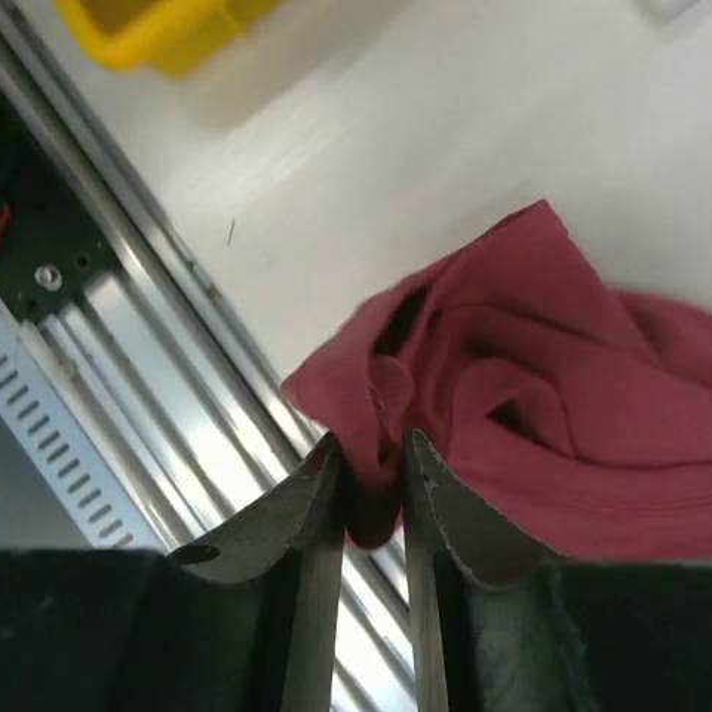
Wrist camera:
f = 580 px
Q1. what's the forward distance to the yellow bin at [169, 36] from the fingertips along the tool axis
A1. 205 mm

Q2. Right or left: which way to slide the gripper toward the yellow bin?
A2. left

